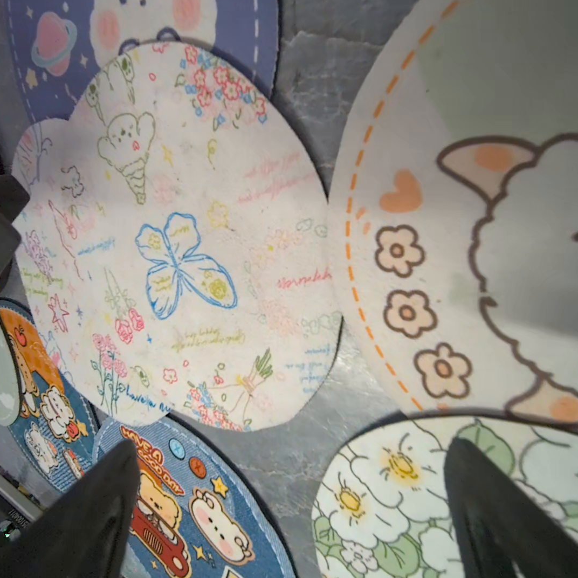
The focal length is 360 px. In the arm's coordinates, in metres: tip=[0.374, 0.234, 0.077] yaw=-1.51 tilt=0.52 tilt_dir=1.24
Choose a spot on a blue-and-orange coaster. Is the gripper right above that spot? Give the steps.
Blue-and-orange coaster: pixel (203, 536)
Going straight down, the gripper lands at: (361, 355)
Error right in the image ≈ -0.098 m
Error up in the image ≈ -0.153 m
Image right, in the arm's axes = (cos(yaw), sin(yaw)) = (cos(-1.51), sin(-1.51)) = (0.061, -0.998)
Image up, in the arm's axes = (-sin(yaw), cos(yaw)) = (0.998, 0.061)
Move = error right · image right + error up · image up = -0.098 · (0.061, -0.998) + (-0.153) · (0.998, 0.061) = (-0.159, 0.088) m
New position = tip + move = (0.374, 0.234) + (-0.159, 0.088) = (0.215, 0.322) m
Distance to move = √((-0.159)² + 0.088²) = 0.182 m
Lined up (within 0.02 m)? 0.182 ≥ 0.02, so no
